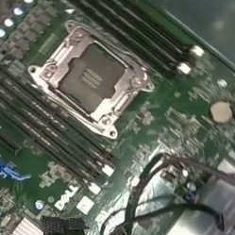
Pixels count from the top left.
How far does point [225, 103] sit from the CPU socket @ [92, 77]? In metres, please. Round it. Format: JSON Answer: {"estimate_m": 0.13}
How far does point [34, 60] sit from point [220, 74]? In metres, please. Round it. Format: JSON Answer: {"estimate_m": 0.18}
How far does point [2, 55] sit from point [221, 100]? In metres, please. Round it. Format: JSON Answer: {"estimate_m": 0.21}
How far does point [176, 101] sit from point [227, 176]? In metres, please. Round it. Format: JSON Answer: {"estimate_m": 0.08}
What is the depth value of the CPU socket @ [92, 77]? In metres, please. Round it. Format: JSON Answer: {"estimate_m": 0.35}
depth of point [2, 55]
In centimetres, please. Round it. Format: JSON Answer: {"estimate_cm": 33}
